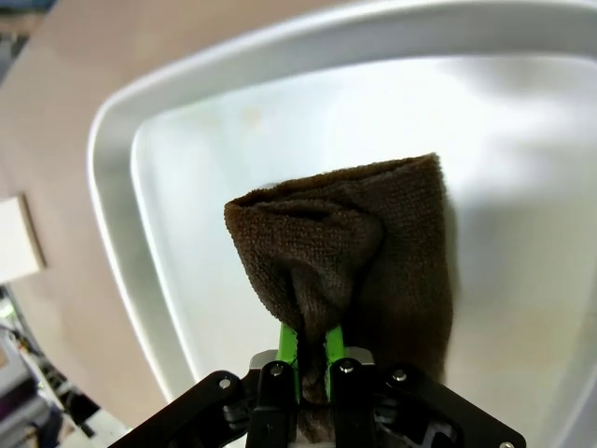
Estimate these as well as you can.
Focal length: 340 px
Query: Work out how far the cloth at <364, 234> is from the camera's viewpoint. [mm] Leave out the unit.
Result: 114
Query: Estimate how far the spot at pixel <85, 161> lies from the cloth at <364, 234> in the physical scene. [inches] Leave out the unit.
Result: 9.2
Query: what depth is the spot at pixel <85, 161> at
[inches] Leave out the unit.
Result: 9.1
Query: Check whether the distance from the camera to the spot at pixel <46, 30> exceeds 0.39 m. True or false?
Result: False
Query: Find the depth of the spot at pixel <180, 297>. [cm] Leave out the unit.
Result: 21.8
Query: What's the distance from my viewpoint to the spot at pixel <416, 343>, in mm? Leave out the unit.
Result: 129
